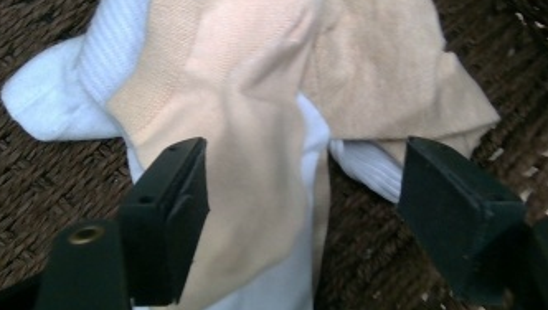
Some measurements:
Question: checking depth order, the spot at (330, 195) or the spot at (289, 38) nearer the camera?
Answer: spot at (289, 38)

Question: Camera distance of the spot at (27, 175)? Measure in centimeters. Just the number.
Answer: 15.3

Question: Which of the spot at (476, 287) and the spot at (327, 233) is the camera farther from?
Answer: spot at (327, 233)

Question: Tell me the distance between the spot at (289, 38) and the spot at (330, 195). Measure in centimeters. Just the number.
Answer: 8.3

Question: Where along the depth axis is the spot at (428, 104), counting from the camera? Measure in centimeters. Just the number.
Answer: 16.3

